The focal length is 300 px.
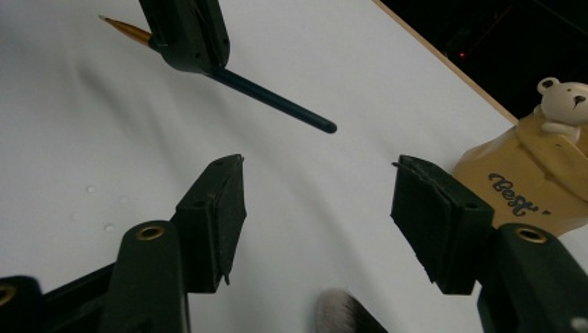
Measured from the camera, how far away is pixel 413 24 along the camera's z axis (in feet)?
4.485

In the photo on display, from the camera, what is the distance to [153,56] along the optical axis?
21.0 centimetres

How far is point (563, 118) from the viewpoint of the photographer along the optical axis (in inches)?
6.75

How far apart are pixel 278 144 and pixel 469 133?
0.736 ft

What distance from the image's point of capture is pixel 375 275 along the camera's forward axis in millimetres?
162

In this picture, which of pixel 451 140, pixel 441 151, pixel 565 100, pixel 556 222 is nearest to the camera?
pixel 565 100

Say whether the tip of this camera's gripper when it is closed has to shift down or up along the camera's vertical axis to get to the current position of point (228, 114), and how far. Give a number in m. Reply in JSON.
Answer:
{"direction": "up", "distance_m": 0.041}

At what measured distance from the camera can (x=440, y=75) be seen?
0.390m

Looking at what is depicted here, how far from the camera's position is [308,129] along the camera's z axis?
22.1cm

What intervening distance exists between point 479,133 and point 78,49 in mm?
361

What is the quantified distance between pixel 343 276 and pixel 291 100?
138 mm

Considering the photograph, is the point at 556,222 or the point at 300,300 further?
the point at 556,222

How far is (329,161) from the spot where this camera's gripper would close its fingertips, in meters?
0.096

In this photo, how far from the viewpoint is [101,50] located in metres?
0.196

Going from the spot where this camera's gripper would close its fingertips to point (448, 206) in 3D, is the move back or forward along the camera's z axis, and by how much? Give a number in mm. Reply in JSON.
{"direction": "back", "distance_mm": 40}

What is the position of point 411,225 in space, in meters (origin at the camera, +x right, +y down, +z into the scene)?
(0.035, 0.018, 0.091)

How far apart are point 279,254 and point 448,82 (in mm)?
347

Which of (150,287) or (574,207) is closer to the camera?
(150,287)

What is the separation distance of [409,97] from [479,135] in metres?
0.085

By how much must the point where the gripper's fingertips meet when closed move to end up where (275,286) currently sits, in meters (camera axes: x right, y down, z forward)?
(-0.017, 0.049, 0.026)

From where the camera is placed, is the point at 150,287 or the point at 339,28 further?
the point at 339,28

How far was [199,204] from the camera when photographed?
69mm

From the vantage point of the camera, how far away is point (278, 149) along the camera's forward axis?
197mm

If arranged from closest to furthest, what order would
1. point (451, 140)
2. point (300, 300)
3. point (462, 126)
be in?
point (300, 300) → point (451, 140) → point (462, 126)

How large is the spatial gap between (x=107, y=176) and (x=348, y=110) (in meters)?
0.185

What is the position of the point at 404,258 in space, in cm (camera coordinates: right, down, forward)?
(6.5, 5.4, 17.5)

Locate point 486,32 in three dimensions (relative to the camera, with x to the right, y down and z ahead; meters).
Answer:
(1.106, -0.768, 1.718)
